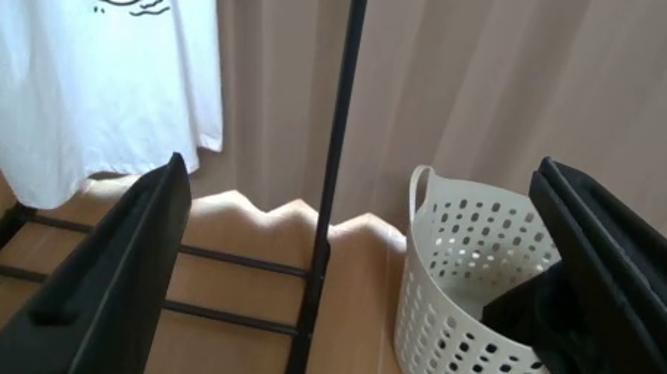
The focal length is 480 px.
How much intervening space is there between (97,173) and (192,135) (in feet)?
0.82

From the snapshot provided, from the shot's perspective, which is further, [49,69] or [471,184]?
[471,184]

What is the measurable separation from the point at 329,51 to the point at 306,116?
0.18m

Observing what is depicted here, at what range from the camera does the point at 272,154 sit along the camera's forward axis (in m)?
1.17

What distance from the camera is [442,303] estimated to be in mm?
738

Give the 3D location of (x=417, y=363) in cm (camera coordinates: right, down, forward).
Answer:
(15.5, 32.7, 86.5)

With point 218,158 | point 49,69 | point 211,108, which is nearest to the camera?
point 49,69

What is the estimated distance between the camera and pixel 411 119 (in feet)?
3.43

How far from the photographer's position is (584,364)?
621 millimetres

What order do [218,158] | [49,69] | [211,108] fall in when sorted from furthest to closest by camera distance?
[218,158], [211,108], [49,69]

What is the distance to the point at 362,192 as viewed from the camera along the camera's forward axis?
1202mm

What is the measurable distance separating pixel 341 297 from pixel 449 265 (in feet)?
0.84

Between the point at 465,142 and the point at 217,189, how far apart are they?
2.120ft

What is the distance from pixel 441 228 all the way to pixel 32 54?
30.65 inches

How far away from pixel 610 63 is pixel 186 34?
772 mm

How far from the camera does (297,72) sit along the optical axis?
1.04 m

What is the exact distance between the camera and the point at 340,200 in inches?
47.73

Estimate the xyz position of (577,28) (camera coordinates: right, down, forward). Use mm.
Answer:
(439, -287, 857)

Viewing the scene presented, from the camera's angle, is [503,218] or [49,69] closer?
[49,69]

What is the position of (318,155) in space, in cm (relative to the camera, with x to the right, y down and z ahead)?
(-4.0, -7.7, 116.5)

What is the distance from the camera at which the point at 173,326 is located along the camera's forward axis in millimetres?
968

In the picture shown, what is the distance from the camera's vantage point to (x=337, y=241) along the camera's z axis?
123.3 centimetres
